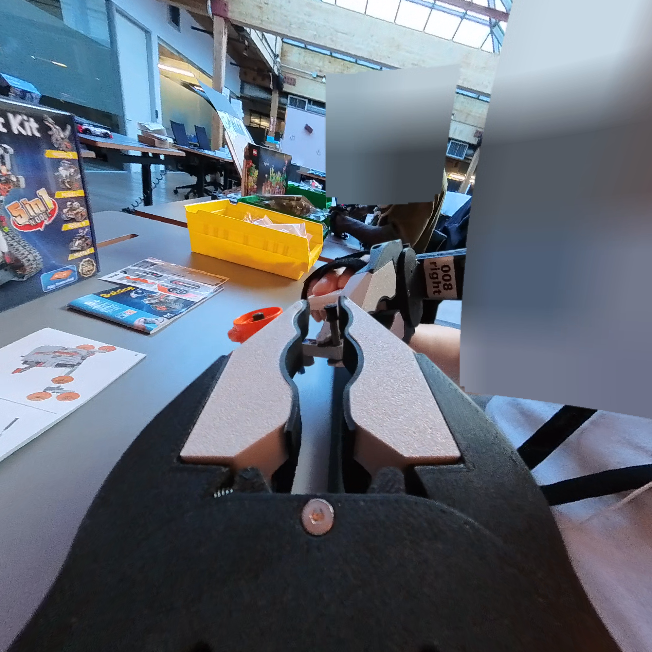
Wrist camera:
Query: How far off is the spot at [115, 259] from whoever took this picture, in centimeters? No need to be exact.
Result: 53
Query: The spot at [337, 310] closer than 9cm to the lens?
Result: nope
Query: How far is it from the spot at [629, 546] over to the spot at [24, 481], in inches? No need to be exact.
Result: 15
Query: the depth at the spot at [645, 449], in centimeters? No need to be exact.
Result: 18
